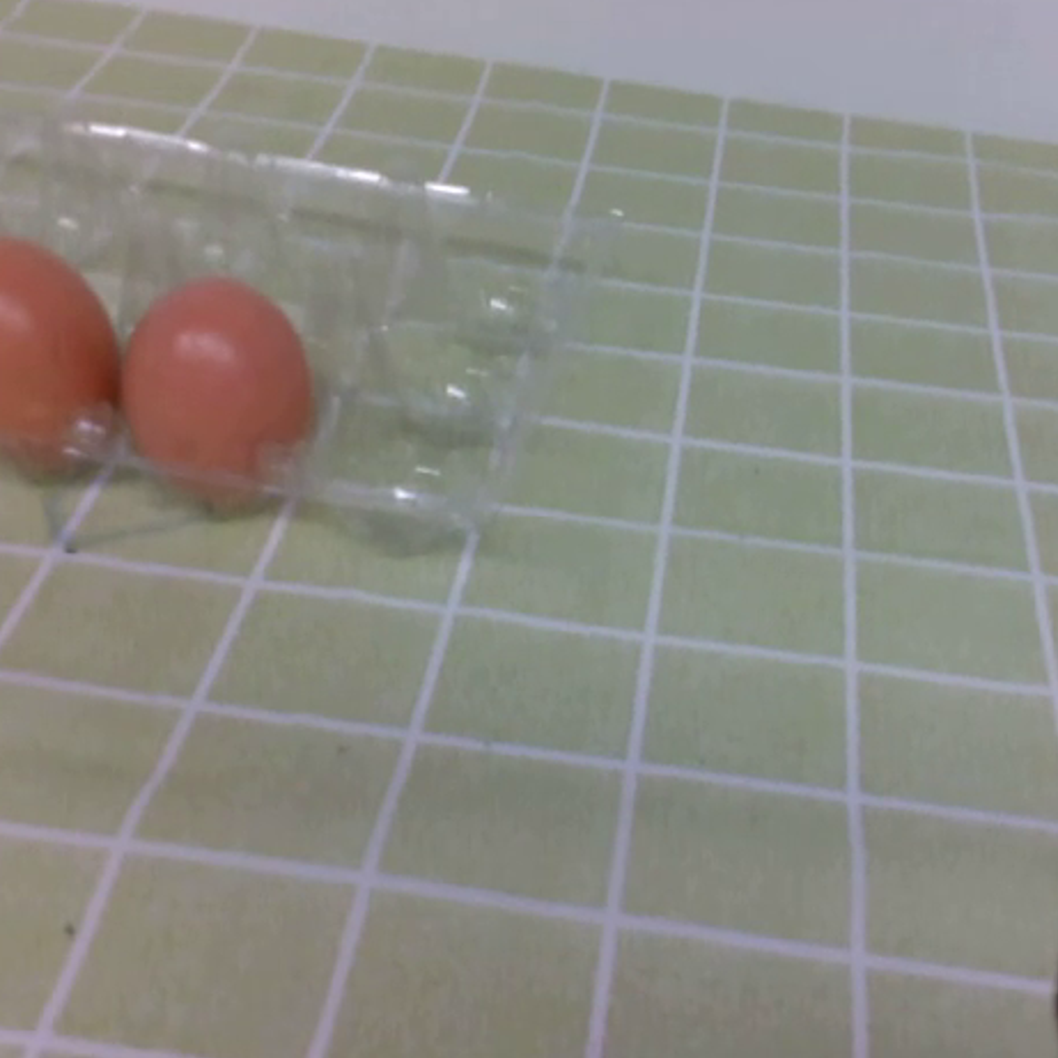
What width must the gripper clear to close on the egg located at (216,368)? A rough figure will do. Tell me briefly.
Best guess: 5 centimeters.
